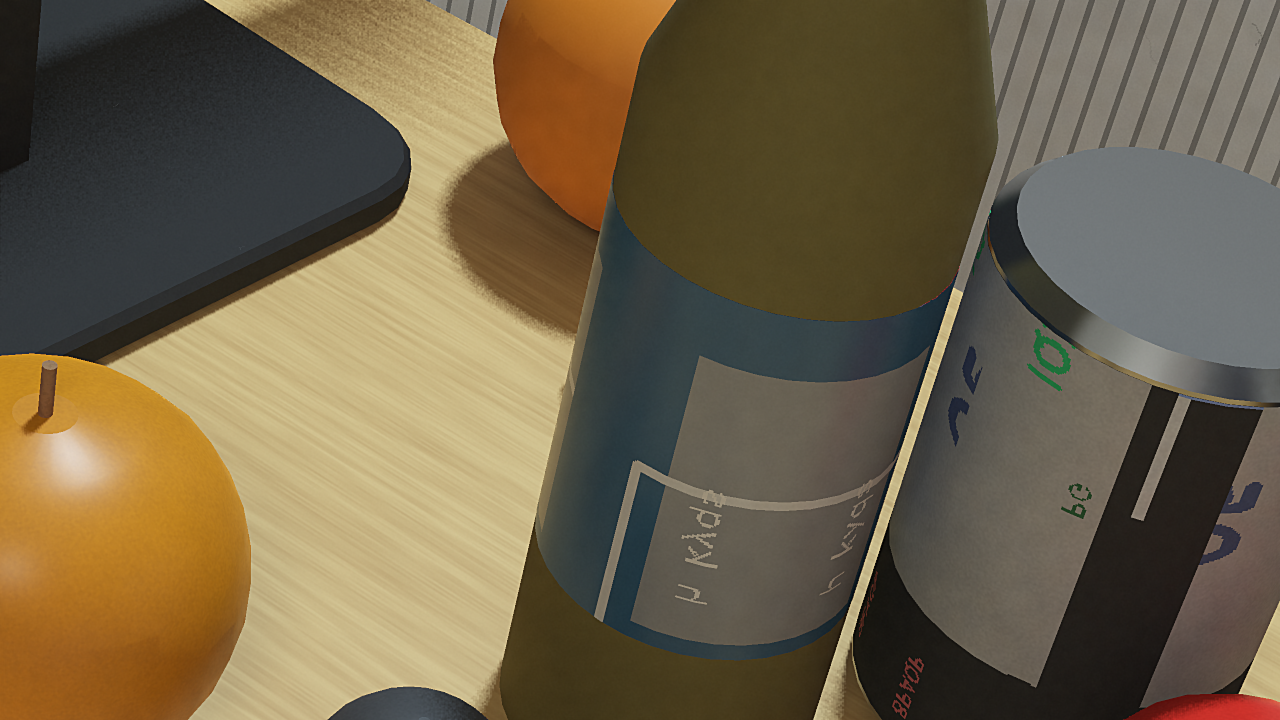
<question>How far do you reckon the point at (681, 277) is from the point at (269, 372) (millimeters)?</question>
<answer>169</answer>
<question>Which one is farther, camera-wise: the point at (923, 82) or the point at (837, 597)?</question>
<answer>point at (837, 597)</answer>
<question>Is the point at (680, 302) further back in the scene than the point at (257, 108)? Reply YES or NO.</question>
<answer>NO</answer>
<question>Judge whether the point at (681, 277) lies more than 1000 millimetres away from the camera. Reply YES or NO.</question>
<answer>NO</answer>
